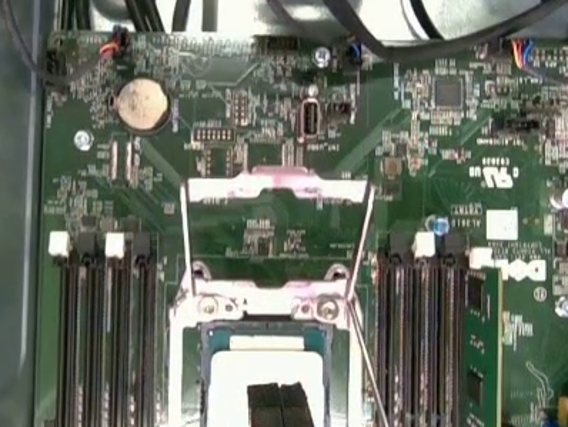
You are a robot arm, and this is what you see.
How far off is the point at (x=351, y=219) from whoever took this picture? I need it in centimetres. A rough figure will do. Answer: 23cm
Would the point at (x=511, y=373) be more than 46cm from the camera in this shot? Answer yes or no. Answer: no
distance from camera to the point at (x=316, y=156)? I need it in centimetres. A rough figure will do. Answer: 23cm
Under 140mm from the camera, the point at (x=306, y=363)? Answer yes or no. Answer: no
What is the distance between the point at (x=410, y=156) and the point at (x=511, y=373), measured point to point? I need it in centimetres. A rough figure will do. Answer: 10cm
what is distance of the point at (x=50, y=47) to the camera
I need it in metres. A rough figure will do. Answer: 0.22m
